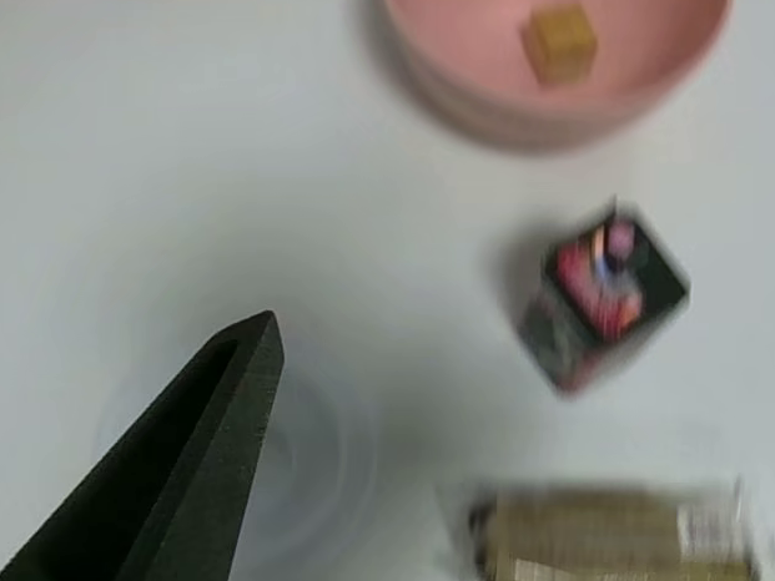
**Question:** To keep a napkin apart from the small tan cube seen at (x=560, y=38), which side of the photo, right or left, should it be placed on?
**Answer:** left

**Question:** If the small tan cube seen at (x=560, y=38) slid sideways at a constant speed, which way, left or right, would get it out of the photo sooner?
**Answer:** right

